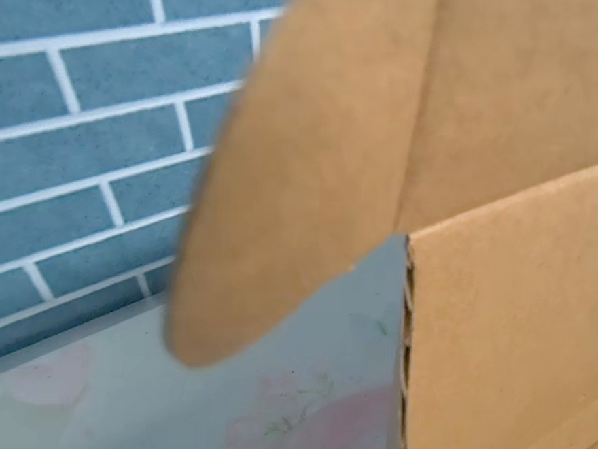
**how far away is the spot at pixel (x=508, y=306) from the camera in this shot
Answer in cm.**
Around 9.8 cm.

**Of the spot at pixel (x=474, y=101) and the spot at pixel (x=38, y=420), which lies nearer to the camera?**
The nearer one is the spot at pixel (x=474, y=101).

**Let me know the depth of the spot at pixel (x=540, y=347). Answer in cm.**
12.2 cm.

